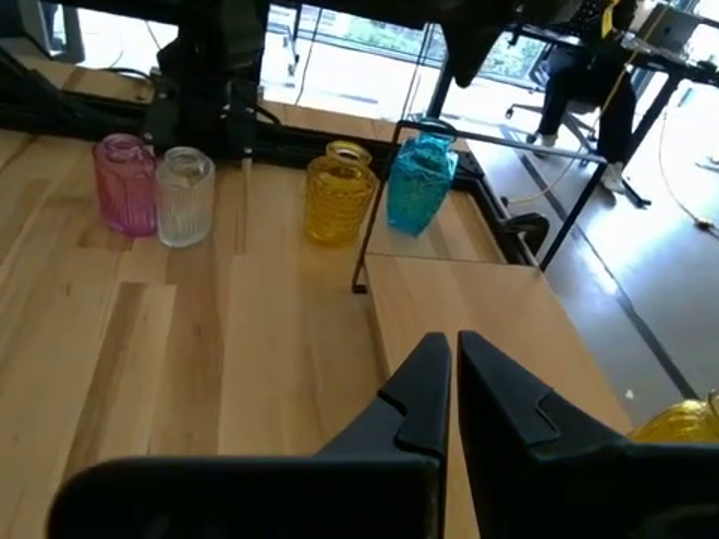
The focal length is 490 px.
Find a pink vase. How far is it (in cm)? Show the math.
Location: (125, 165)
Edges: (123, 135), (126, 234)
Span in the image = √((126 − 123)² + (234 − 135)²) = 99 px
Real span ≈ 9.0 cm
Depth = focal length × real span / span in the image = 490 × 9.0 / 99 = 44.5 cm
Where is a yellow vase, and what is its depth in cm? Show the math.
Location: (342, 180)
Edges: (337, 244), (344, 142)
Span in the image = √((344 − 337)² + (244 − 142)²) = 102 px
Real span ≈ 10.6 cm
Depth = focal length × real span / span in the image = 490 × 10.6 / 102 = 50.9 cm
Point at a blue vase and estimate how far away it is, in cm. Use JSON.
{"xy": [424, 163], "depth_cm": 53.5}
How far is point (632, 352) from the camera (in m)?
1.921
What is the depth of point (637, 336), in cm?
200.9
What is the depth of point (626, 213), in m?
2.885
